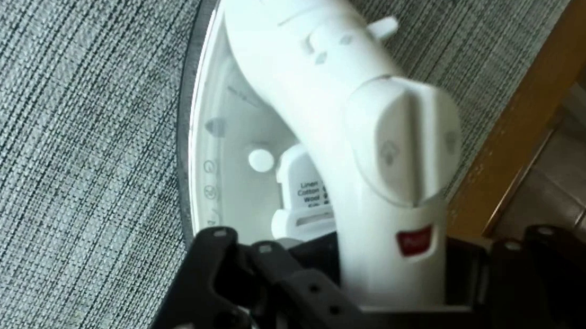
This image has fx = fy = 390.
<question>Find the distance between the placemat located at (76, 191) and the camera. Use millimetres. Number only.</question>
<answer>193</answer>
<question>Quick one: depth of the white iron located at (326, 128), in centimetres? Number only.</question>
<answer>12.3</answer>
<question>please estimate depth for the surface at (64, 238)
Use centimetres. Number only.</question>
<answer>19.5</answer>
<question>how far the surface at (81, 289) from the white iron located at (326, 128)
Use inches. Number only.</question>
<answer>6.4</answer>
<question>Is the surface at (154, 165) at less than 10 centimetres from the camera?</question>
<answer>nope</answer>
